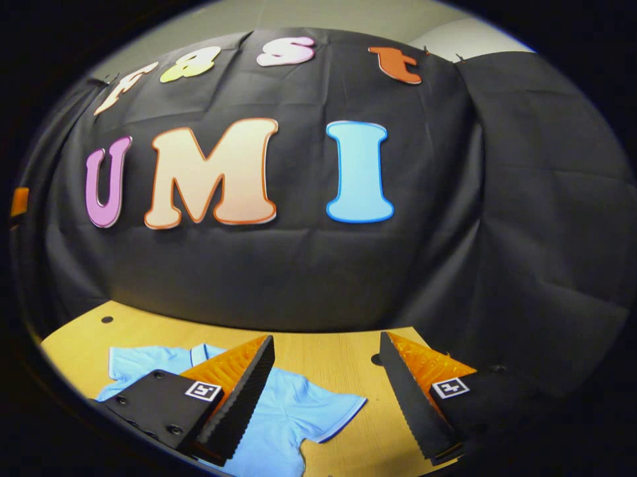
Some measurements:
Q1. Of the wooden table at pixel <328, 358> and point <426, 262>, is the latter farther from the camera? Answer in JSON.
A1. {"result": true}

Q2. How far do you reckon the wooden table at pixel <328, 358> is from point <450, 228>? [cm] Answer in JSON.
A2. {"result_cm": 52.4}

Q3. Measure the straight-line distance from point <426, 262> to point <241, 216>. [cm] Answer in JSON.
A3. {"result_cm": 51.6}

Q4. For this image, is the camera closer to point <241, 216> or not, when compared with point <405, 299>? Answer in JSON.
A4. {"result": true}

